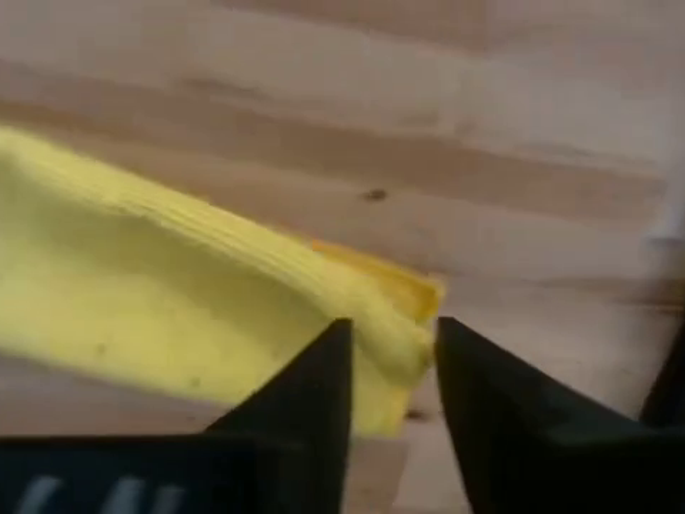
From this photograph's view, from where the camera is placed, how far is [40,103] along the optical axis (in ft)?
0.482

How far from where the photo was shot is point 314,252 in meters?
0.162

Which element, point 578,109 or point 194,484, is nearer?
point 194,484

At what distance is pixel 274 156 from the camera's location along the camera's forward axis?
0.499 feet

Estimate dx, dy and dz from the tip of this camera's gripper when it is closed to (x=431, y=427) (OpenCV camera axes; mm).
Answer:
(23, 50, 78)

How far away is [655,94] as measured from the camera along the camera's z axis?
0.145 m

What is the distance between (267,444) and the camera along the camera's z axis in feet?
0.129

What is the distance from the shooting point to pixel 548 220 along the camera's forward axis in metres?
0.158

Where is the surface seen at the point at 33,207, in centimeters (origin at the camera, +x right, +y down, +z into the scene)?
(-9.6, -1.5, 14.6)

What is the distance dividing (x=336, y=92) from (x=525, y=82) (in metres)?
0.060

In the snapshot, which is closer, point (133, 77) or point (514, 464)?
point (514, 464)

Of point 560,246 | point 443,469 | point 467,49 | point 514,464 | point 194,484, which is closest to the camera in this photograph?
point 194,484

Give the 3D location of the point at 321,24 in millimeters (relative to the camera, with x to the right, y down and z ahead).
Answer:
(-6, -70, 139)

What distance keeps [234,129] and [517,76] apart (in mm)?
91

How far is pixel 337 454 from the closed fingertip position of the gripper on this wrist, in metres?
0.038

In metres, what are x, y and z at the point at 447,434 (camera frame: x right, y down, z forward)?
(0.043, 0.073, 0.188)

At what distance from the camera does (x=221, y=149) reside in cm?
15.1

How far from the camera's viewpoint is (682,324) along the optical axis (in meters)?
0.171

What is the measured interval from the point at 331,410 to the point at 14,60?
0.487 feet

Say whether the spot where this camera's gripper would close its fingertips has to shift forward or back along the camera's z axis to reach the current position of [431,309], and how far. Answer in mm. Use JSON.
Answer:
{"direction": "forward", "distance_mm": 57}

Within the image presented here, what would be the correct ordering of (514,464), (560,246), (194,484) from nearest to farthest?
(194,484) < (514,464) < (560,246)

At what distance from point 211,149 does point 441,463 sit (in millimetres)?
153

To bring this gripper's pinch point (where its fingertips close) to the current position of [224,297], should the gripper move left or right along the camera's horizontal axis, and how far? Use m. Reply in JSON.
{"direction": "left", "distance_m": 0.052}

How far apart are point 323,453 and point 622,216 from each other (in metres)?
0.143

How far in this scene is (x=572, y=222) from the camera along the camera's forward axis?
0.159 meters

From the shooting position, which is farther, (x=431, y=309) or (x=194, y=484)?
(x=431, y=309)
